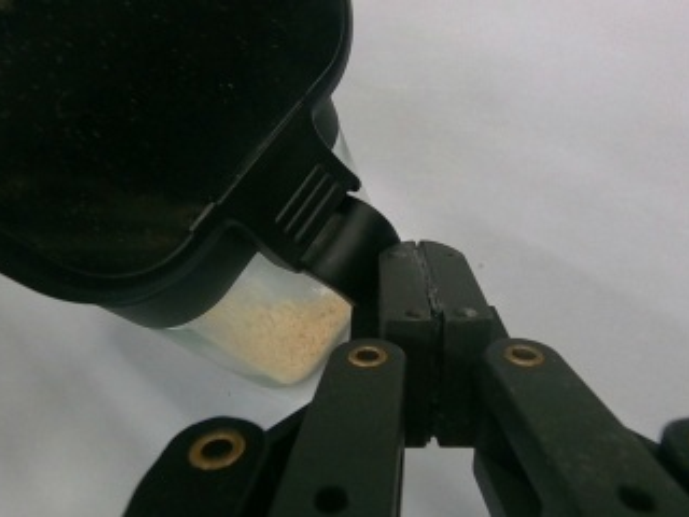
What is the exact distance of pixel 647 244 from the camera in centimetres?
14.8

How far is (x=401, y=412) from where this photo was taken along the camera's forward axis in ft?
0.191

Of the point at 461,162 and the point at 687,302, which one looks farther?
the point at 461,162

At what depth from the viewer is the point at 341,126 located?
0.213m

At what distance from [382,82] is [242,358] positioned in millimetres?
138

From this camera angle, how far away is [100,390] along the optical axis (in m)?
0.186

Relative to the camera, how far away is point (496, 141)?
0.185 meters

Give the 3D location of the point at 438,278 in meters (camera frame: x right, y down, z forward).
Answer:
(0.018, 0.004, 0.086)

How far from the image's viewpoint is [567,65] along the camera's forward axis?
0.192m

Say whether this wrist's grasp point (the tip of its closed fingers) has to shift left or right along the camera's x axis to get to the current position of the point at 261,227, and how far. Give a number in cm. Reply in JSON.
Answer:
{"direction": "left", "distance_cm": 3.2}

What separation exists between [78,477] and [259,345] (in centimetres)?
7.7

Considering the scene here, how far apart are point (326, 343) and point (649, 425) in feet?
0.336

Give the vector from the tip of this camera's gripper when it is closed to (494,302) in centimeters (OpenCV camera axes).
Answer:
(3.3, 0.9, 4.4)

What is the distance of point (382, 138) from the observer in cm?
20.2

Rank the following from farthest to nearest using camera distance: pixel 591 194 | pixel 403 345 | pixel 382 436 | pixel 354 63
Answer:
pixel 354 63
pixel 591 194
pixel 403 345
pixel 382 436

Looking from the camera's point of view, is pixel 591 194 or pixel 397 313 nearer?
pixel 397 313

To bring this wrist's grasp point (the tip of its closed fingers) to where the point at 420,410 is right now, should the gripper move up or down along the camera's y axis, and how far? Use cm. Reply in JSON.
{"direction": "down", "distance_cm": 1.9}

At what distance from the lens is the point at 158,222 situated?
3.47 inches

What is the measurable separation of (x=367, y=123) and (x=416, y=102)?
0.079 ft

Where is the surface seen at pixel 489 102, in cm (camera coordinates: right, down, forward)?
(6.2, -6.7, 19.5)

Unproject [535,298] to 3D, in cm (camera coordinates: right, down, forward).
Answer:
(6.4, 1.3, 15.2)

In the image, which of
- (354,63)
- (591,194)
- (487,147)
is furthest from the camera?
(354,63)

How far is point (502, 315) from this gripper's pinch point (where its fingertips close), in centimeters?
5.6

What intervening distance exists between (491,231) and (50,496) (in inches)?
7.18

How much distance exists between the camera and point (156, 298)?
0.095m

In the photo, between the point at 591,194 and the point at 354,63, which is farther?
the point at 354,63

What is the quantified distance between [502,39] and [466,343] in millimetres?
185
